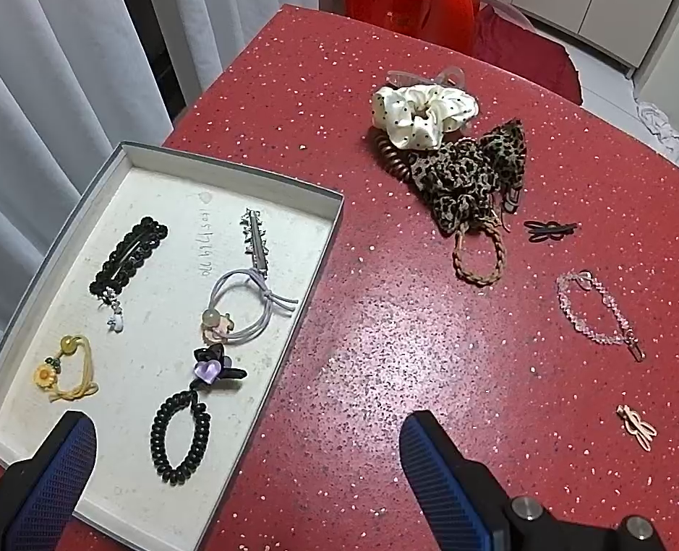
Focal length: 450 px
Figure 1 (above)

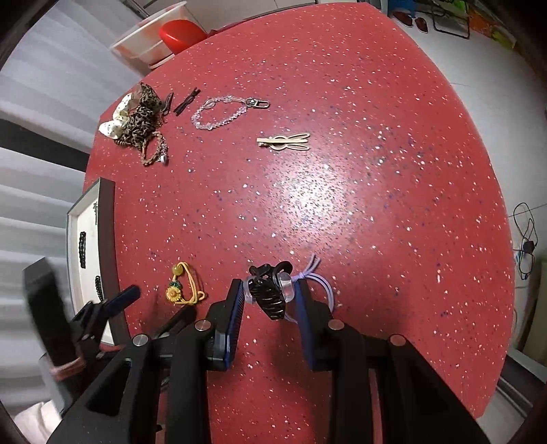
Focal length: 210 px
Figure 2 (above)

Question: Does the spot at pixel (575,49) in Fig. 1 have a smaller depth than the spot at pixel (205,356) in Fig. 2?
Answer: no

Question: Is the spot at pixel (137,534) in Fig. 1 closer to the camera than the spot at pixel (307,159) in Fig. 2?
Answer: no

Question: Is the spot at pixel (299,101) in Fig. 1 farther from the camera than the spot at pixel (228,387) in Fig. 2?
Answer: yes

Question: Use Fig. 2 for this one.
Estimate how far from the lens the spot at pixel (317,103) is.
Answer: 20.5 centimetres

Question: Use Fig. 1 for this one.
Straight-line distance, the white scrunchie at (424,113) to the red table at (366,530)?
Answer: 34.8 centimetres

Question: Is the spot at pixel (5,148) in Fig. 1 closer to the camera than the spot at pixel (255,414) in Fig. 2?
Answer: no

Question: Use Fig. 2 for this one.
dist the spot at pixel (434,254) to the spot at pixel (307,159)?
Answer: 16.0 centimetres

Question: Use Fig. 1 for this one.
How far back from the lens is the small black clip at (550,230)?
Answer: 38.5 centimetres

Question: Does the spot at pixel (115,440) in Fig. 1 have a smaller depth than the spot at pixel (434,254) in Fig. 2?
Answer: no

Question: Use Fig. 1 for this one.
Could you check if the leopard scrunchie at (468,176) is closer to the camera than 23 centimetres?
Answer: no

